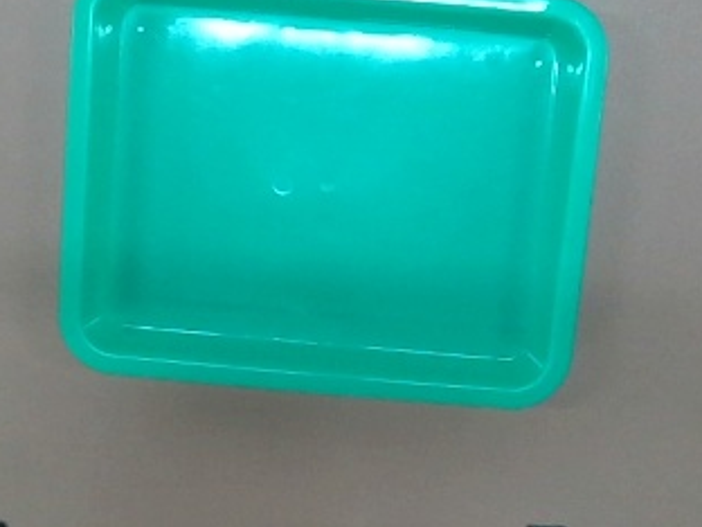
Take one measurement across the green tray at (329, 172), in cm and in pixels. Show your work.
Physical size ≈ 32.7 cm
Edges: (67, 163), (588, 205)
Apparent size = √((588 - 67)² + (205 - 163)²) = 523 px
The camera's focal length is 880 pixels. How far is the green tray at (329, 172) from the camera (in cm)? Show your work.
Depth = focal length · physical size / apparent size = 880 · 32.7 / 523 = 55.0 cm
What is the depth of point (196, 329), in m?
0.591
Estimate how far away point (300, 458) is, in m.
0.600
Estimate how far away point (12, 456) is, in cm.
60.3
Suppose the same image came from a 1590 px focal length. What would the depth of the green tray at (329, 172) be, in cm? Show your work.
Depth = focal length · physical size / apparent size = 1590 · 32.7 / 523 = 99.4 cm
